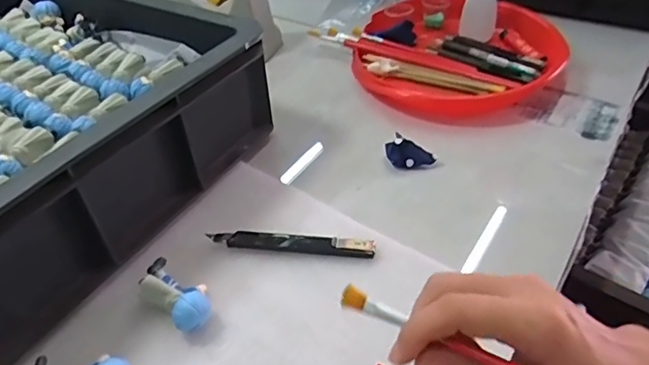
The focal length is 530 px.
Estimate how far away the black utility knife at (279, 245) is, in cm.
44.0
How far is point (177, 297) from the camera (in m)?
0.39
